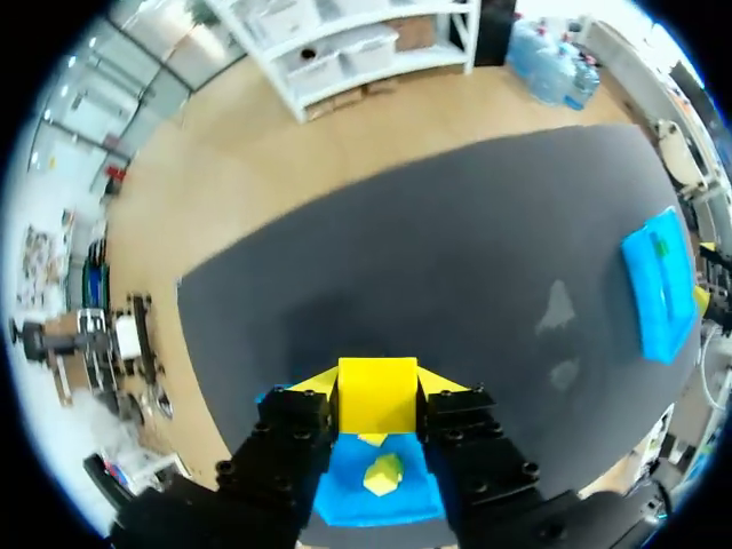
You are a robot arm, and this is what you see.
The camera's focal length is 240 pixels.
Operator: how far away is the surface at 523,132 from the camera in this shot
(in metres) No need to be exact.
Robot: 0.96 metres
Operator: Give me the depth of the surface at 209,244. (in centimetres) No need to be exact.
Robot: 118 centimetres
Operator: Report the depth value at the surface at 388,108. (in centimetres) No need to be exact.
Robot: 108 centimetres
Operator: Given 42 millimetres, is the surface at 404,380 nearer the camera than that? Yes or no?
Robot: no
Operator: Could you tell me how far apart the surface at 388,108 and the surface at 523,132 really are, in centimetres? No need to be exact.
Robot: 76 centimetres
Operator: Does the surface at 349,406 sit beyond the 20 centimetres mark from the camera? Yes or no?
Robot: no
